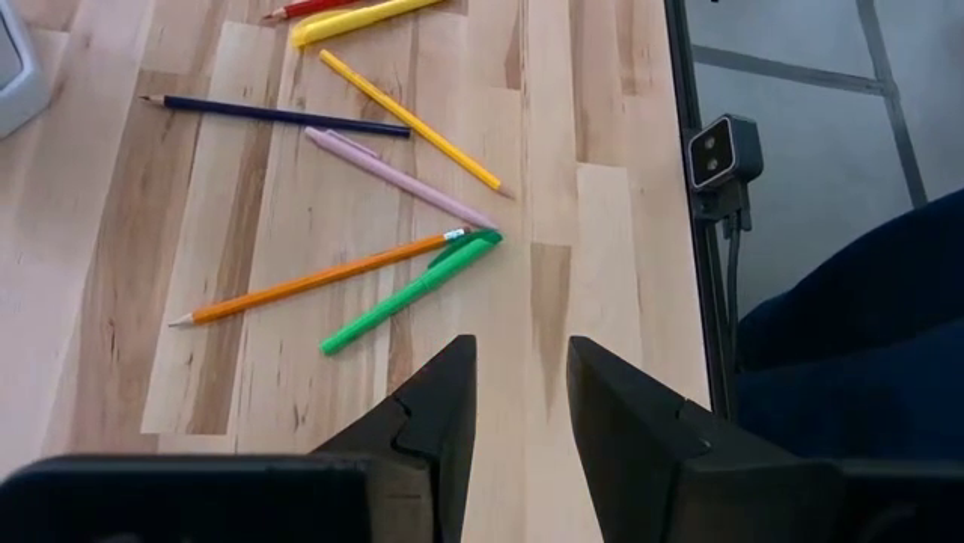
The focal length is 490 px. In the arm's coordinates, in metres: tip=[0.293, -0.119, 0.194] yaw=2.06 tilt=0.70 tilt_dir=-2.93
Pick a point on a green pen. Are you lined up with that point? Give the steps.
Green pen: pixel (479, 242)
Where the gripper would land, going straight down: (428, 409)
Gap right in the picture ~ 0.030 m
Gap up in the picture ~ 0.110 m
Picture right, in the arm's axes = (cos(yaw), sin(yaw)) = (cos(2.06), sin(2.06)) = (-0.470, 0.883)
Picture up, in the arm's axes = (-sin(yaw), cos(yaw)) = (-0.883, -0.470)
Move = gap right * picture right + gap up * picture up = 0.030 * (-0.470, 0.883) + 0.110 * (-0.883, -0.470) = (-0.111, -0.025) m
New position = tip + move = (0.293, -0.119) + (-0.111, -0.025) = (0.182, -0.144) m
Length of the move = sqrt((-0.111)**2 + (-0.025)**2) = 0.114 m
Lined up (within 0.02 m)? 0.114 >= 0.02, so no
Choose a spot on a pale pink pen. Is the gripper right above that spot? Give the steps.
Pale pink pen: pixel (329, 141)
Where the gripper would land, going straight down: (428, 409)
Gap right in the picture ~ -0.076 m
Gap up in the picture ~ 0.177 m
Picture right, in the arm's axes = (cos(yaw), sin(yaw)) = (cos(2.06), sin(2.06)) = (-0.470, 0.883)
Picture up, in the arm's axes = (-sin(yaw), cos(yaw)) = (-0.883, -0.470)
Move = gap right * picture right + gap up * picture up = -0.076 * (-0.470, 0.883) + 0.177 * (-0.883, -0.470) = (-0.121, -0.150) m
New position = tip + move = (0.293, -0.119) + (-0.121, -0.150) = (0.172, -0.269) m
Length of the move = sqrt((-0.121)**2 + (-0.150)**2) = 0.193 m
Lined up (within 0.02 m)? 0.193 >= 0.02, so no
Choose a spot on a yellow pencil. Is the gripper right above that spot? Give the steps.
Yellow pencil: pixel (329, 59)
Where the gripper would land, going straight down: (428, 409)
Gap right in the picture ~ -0.082 m
Gap up in the picture ~ 0.244 m
Picture right, in the arm's axes = (cos(yaw), sin(yaw)) = (cos(2.06), sin(2.06)) = (-0.470, 0.883)
Picture up, in the arm's axes = (-sin(yaw), cos(yaw)) = (-0.883, -0.470)
Move = gap right * picture right + gap up * picture up = -0.082 * (-0.470, 0.883) + 0.244 * (-0.883, -0.470) = (-0.177, -0.187) m
New position = tip + move = (0.293, -0.119) + (-0.177, -0.187) = (0.116, -0.306) m
Length of the move = sqrt((-0.177)**2 + (-0.187)**2) = 0.257 m
Lined up (within 0.02 m)? 0.257 >= 0.02, so no
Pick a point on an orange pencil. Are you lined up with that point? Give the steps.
Orange pencil: pixel (216, 311)
Where the gripper would land, going straight down: (428, 409)
Gap right in the picture ~ -0.131 m
Gap up in the picture ~ 0.055 m
Picture right, in the arm's axes = (cos(yaw), sin(yaw)) = (cos(2.06), sin(2.06)) = (-0.470, 0.883)
Picture up, in the arm's axes = (-sin(yaw), cos(yaw)) = (-0.883, -0.470)
Move = gap right * picture right + gap up * picture up = -0.131 * (-0.470, 0.883) + 0.055 * (-0.883, -0.470) = (0.013, -0.142) m
New position = tip + move = (0.293, -0.119) + (0.013, -0.142) = (0.306, -0.261) m
Length of the move = sqrt(0.013**2 + (-0.142)**2) = 0.143 m
Lined up (within 0.02 m)? 0.143 >= 0.02, so no
